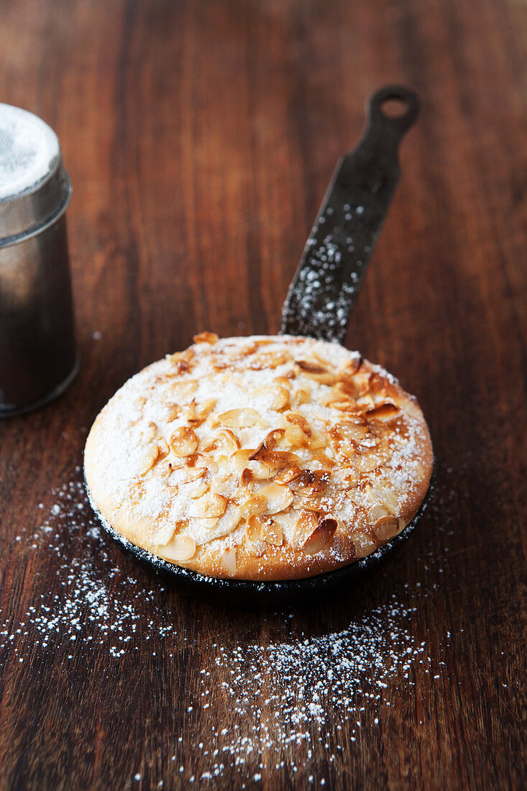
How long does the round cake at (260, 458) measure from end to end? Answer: Physically, the round cake at (260, 458) is about 113 millimetres in length.
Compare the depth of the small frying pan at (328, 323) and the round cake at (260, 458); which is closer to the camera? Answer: Measured from the camera, the closer of the small frying pan at (328, 323) and the round cake at (260, 458) is the round cake.
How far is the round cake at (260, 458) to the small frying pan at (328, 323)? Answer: Measured in 3D, the distance from the round cake at (260, 458) to the small frying pan at (328, 323) is 86 millimetres.
